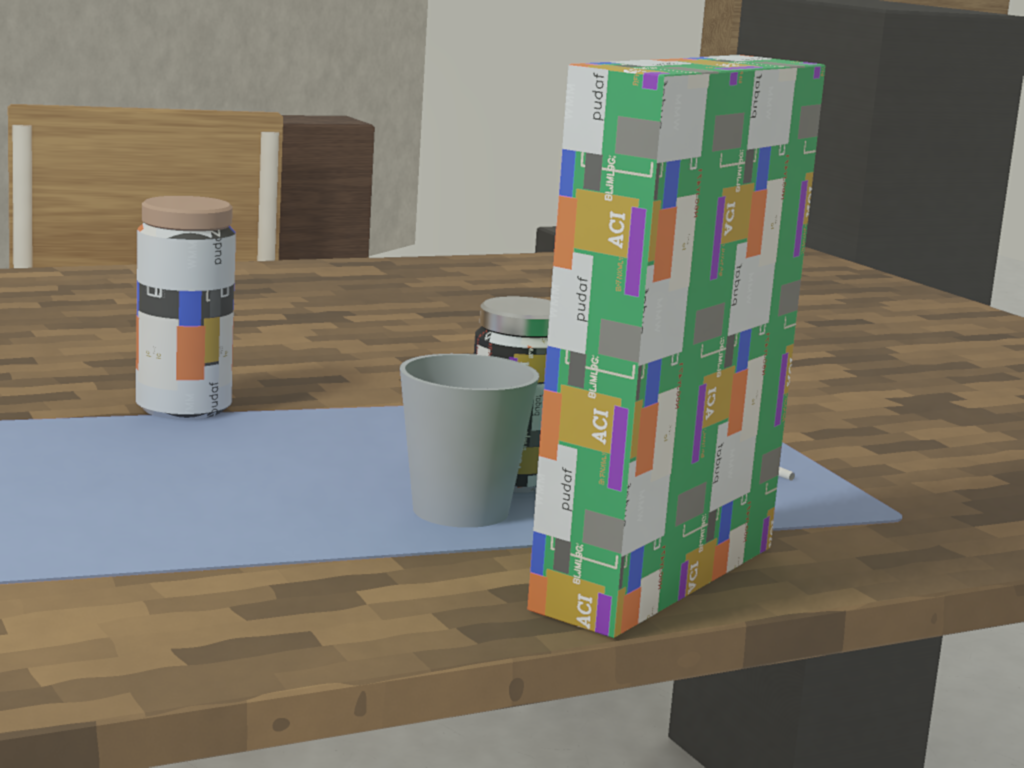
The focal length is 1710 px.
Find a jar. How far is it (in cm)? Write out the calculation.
Location: (185, 307)
Endpoints: (181, 419), (187, 196)
Apparent size = √((187 - 181)² + (419 - 196)²) = 223 px
Physical size ≈ 15.8 cm
Depth = focal length × physical size / apparent size = 1710 × 15.8 / 223 = 121.2 cm
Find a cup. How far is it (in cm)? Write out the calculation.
Location: (465, 435)
Endpoints: (407, 441), (524, 441)
Apparent size = 524 - 407 = 117 px
Physical size ≈ 7.1 cm
Depth = focal length × physical size / apparent size = 1710 × 7.1 / 117 = 103.8 cm
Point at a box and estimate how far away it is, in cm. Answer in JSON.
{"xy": [669, 328], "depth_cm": 87.6}
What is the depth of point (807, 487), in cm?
116.7
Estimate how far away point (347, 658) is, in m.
0.853
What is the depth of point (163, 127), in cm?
266.9
